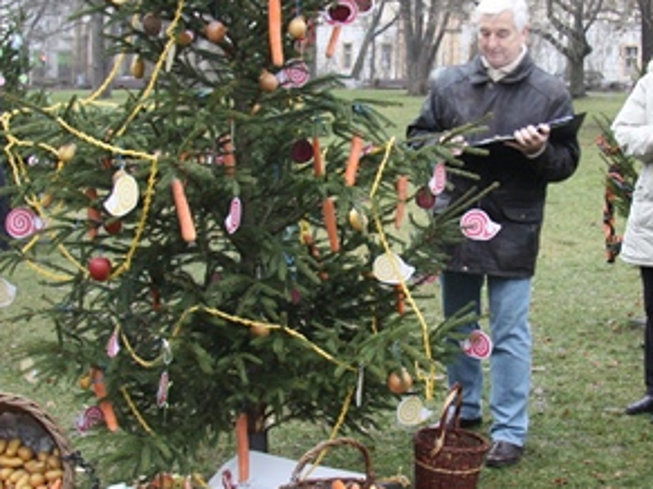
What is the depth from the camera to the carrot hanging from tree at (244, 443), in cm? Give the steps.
Edge pixels: (241, 414), (245, 482)
Actual size across the view ≈ 25.8 cm
Apparent size = √((245 − 241)² + (482 − 414)²) = 68 px
Focal length ≈ 1230 px
Depth = focal length × actual size / apparent size = 1230 × 25.8 / 68 = 466.7 cm
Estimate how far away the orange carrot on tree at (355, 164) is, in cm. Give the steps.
Edge pixels: (359, 137), (349, 186)
Actual size across the view ≈ 18.2 cm
Apparent size = √((359 − 349)² + (186 − 137)²) = 50 px
Depth = focal length × actual size / apparent size = 1230 × 18.2 / 50 = 447.7 cm
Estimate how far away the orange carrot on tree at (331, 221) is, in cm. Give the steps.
Edge pixels: (327, 197), (335, 253)
Actual size across the view ≈ 20.4 cm
Apparent size = √((335 − 327)² + (253 − 197)²) = 57 px
Depth = focal length × actual size / apparent size = 1230 × 20.4 / 57 = 440.2 cm
